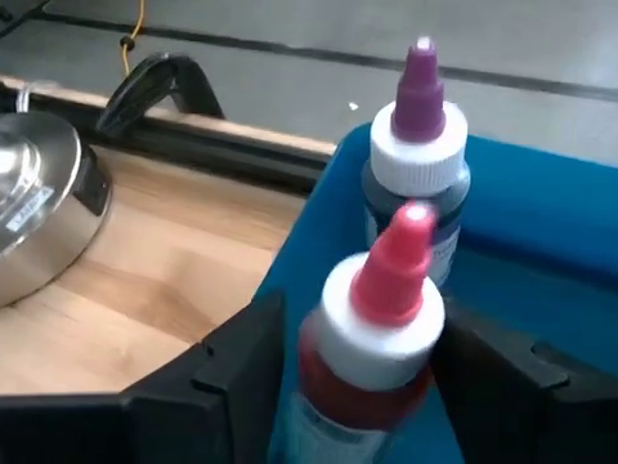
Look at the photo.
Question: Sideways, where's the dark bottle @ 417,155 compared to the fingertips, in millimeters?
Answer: 17 mm right

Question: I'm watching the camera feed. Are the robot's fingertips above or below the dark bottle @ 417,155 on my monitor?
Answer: below

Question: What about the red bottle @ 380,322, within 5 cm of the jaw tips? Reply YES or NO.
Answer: YES

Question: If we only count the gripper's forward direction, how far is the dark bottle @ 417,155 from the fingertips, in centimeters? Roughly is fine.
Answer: 2 cm

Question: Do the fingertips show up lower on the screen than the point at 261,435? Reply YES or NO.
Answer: NO

